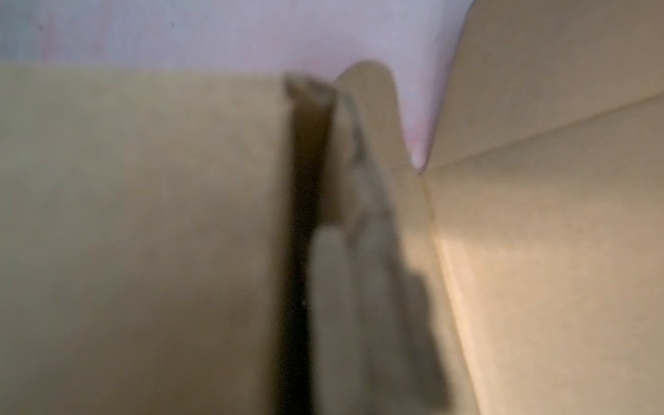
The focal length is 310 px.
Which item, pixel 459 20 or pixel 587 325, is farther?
pixel 587 325

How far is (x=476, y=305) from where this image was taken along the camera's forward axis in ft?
0.44

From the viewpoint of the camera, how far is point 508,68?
105 millimetres

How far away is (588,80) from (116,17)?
16.4 centimetres

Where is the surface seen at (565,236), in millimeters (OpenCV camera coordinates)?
(83, 9, 125)

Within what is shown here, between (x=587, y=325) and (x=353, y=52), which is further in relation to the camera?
(x=587, y=325)

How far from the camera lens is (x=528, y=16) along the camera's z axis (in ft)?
0.32

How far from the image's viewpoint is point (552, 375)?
14.2cm

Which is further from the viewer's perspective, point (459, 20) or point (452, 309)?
point (452, 309)

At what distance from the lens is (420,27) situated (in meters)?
0.11

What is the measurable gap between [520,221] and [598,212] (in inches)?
0.96

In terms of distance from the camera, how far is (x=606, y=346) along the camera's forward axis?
137mm

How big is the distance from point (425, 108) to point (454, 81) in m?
0.01

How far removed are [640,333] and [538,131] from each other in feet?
0.28

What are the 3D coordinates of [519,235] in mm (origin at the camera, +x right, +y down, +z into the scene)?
(68, 9, 126)

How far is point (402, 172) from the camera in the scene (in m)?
0.12

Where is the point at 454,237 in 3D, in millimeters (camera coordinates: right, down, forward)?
(45, 10, 127)

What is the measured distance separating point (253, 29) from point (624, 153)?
0.431 ft

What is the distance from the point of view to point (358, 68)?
112 millimetres

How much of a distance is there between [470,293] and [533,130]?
0.06 metres

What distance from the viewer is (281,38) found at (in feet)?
0.36
